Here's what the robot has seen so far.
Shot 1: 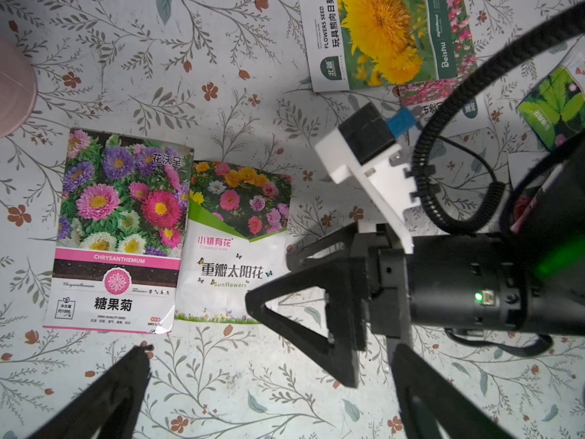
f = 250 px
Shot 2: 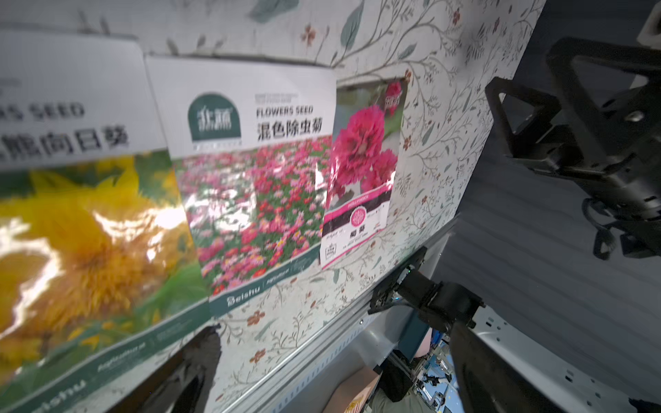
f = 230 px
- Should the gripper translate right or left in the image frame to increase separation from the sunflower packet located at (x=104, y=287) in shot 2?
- Right.
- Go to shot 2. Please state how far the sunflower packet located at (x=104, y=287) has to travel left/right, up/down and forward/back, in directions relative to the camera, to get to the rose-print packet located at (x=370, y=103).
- 155mm to the right, 123mm up, 78mm forward.
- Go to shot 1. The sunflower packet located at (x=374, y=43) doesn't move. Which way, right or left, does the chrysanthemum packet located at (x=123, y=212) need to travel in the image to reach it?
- Right.
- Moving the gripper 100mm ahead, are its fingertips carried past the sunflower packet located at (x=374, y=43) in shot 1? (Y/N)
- N.
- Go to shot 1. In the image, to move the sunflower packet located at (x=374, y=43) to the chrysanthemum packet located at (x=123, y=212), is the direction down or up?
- Down.
